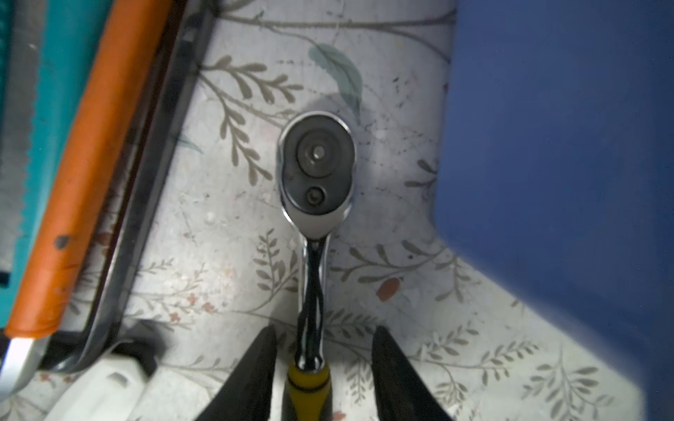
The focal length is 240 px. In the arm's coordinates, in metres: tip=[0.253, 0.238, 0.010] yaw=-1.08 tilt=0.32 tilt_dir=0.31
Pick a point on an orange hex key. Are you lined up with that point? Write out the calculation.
Orange hex key: at (137, 19)
Going straight down, the gripper lands at: (322, 340)
Offset right in the picture ≈ -0.049 m
Offset up in the picture ≈ 0.101 m
Picture right, in the arm's axes = (cos(yaw), sin(yaw)) = (cos(-1.08), sin(-1.08)) = (0.471, -0.882)
Picture up, in the arm's axes = (-sin(yaw), cos(yaw)) = (0.882, 0.471)
Move = offset right · picture right + offset up · picture up = -0.049 · (0.471, -0.882) + 0.101 · (0.882, 0.471) = (0.066, 0.091) m
Target = tip + move = (0.253, 0.238) + (0.066, 0.091) = (0.319, 0.329) m
Length of the move = √(0.066² + 0.091²) = 0.112 m
Lined up (within 0.02 m)? 0.112 ≥ 0.02, so no
